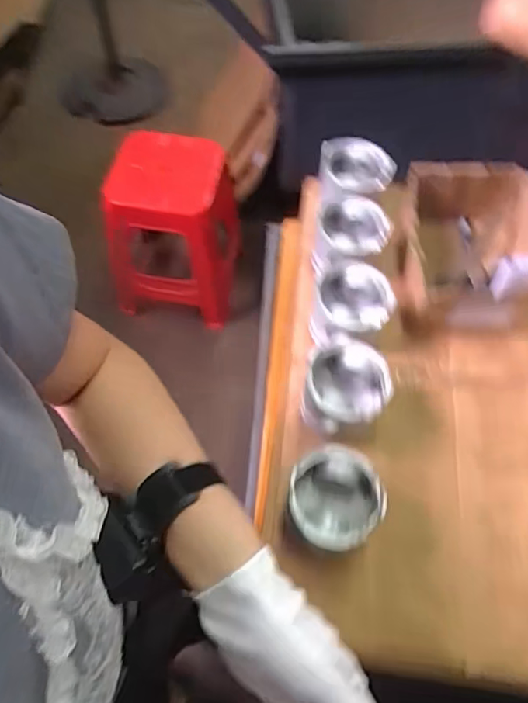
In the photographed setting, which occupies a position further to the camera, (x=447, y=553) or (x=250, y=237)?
(x=250, y=237)

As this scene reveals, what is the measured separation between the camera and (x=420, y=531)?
59.9 cm

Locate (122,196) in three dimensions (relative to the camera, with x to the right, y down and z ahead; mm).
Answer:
(-355, -388, 1355)

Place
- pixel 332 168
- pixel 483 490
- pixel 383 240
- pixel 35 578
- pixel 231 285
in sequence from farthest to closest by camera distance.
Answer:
pixel 231 285 → pixel 332 168 → pixel 383 240 → pixel 483 490 → pixel 35 578

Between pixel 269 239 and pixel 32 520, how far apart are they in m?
0.832

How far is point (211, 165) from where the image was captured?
4.695ft

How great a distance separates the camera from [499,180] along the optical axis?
0.725m

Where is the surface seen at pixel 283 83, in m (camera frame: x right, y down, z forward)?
(0.052, -0.706, 1.425)

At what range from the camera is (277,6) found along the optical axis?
1.902m

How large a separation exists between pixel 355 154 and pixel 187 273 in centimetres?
104.6

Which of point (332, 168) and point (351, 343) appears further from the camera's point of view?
point (332, 168)

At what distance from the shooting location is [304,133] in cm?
151.5

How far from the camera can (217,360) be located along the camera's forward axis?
170.2 cm

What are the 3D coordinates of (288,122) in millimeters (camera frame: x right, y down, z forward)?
(69, -650, 1534)

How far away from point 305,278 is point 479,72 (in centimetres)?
80.9

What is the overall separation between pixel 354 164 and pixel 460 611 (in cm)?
58.1

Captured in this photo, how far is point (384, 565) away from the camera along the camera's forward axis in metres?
0.585

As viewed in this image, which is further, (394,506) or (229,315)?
(229,315)

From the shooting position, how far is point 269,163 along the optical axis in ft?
5.592

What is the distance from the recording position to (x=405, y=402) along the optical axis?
0.664 meters

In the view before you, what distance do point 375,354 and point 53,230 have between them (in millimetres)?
379

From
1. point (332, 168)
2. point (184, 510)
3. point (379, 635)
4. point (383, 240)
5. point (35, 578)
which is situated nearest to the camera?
point (35, 578)

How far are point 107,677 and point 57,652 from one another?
10.2 cm
